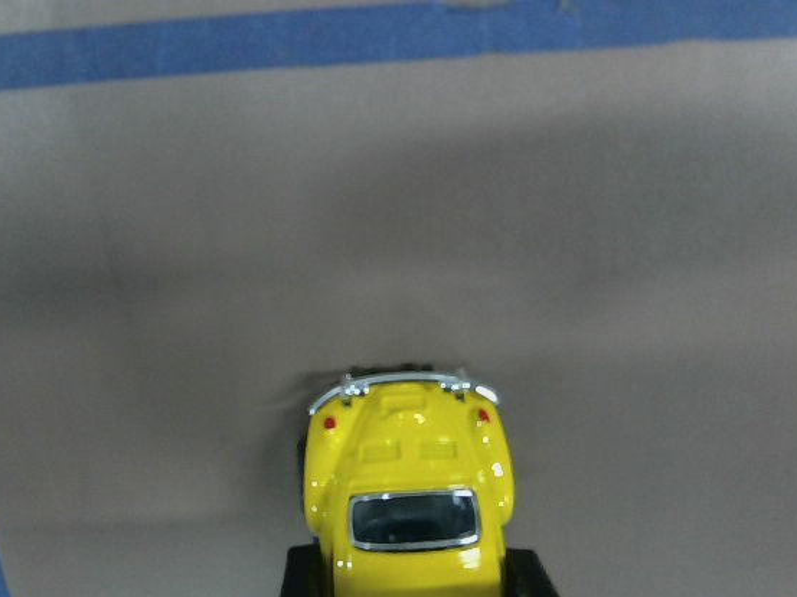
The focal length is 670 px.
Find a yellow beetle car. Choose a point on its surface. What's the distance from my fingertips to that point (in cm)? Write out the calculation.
Where the fingertips would meet: at (410, 587), depth ≈ 16.0 cm
Yellow beetle car: at (407, 462), depth ≈ 13.6 cm
Forward = object depth − fingertip depth = 13.6 − 16.0 = -2.4 cm
Right of the fingertips ≈ -0.2 cm
Down from the fingertips ≈ -3.5 cm
Distance = √(forward² + right² + down²) = √((-2.4)² + (-0.2)² + (-3.5)²) = 4.2 cm
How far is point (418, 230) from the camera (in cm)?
14.2
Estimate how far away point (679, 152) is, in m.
0.136
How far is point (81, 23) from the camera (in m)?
0.129
